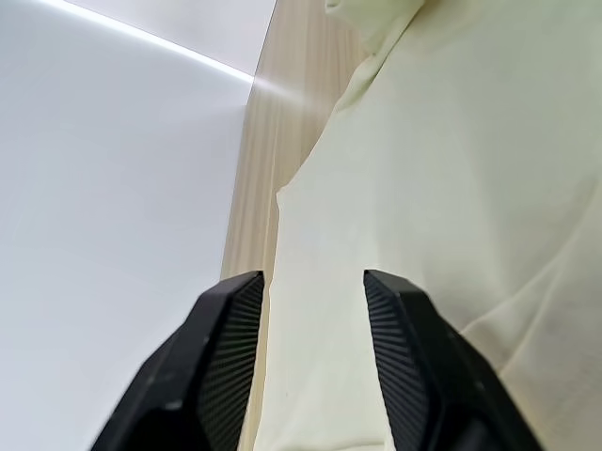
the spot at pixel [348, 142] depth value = 0.250 m
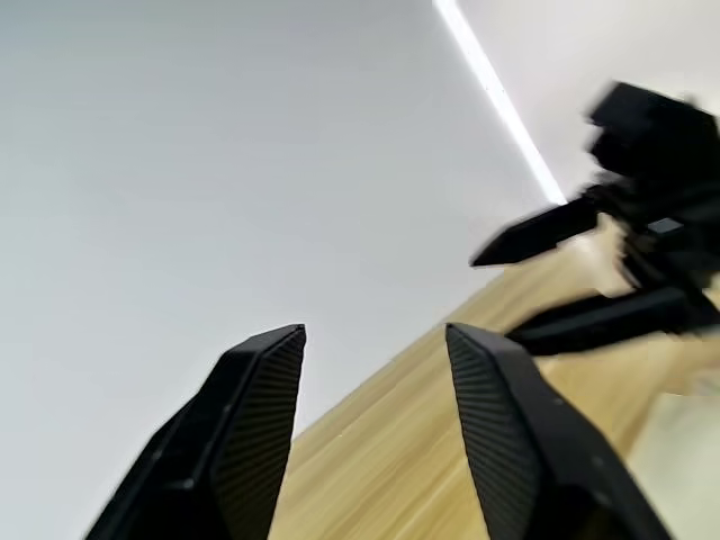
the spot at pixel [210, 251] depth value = 0.571 m
